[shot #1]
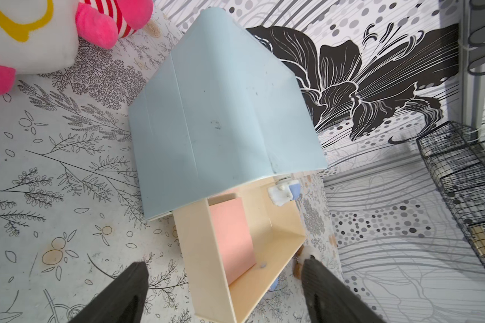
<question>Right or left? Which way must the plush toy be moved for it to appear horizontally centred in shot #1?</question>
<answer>right</answer>
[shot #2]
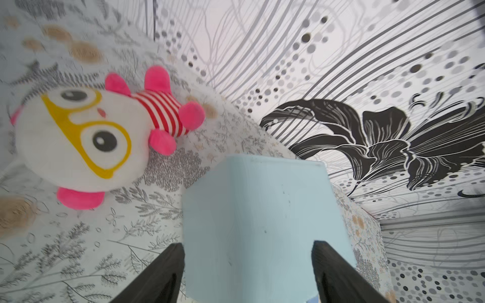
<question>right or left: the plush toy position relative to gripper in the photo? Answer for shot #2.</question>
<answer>left</answer>
